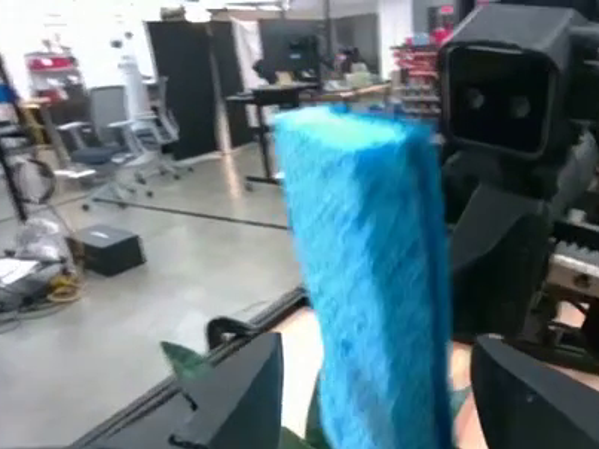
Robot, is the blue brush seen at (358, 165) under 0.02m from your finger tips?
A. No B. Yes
A

